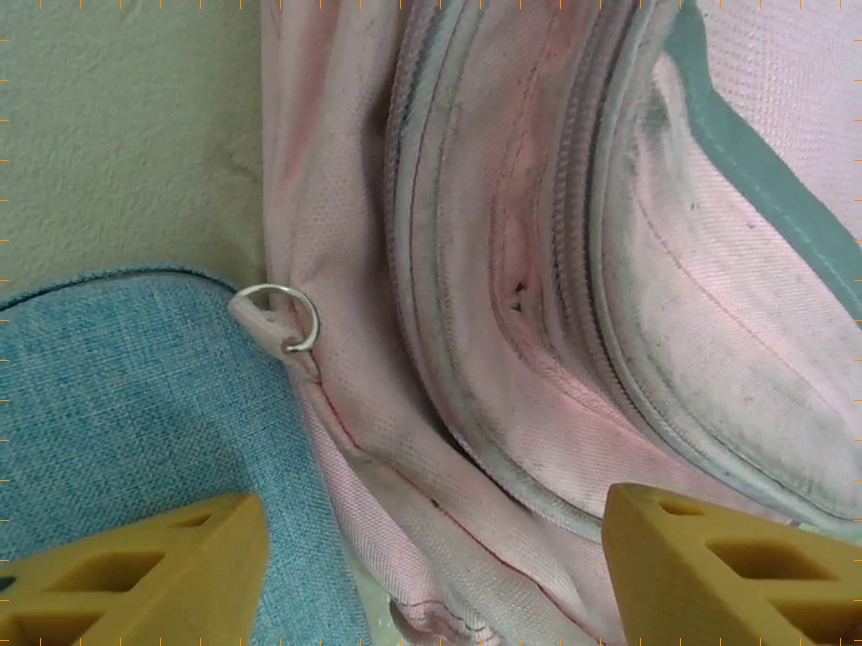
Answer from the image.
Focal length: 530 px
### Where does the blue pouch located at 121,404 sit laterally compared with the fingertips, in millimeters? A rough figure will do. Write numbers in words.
Fifty-five millimetres left

